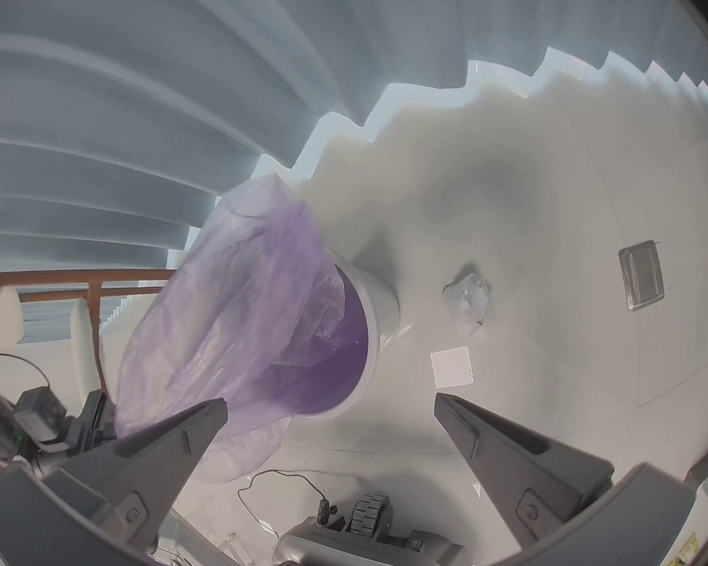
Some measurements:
Looking at this photo, what's the depth of the spot at (307, 127)?
(A) 160 millimeters (B) 479 millimeters (C) 277 millimeters
(B) 479 millimeters

Which of the spot at (357, 187) and the spot at (517, 391) is at the greater distance from the camera?
(A) the spot at (517, 391) (B) the spot at (357, 187)
(B) the spot at (357, 187)

What's the range from the camera to the spot at (400, 305)?
(A) 449 millimeters (B) 823 millimeters
(A) 449 millimeters

Is it the case that the spot at (152, 249) is closer to the camera than the spot at (420, 170)?
(A) Yes (B) No
(B) No

What's the distance to the spot at (505, 396) from the camera position?
(A) 359 millimeters (B) 197 millimeters
(A) 359 millimeters

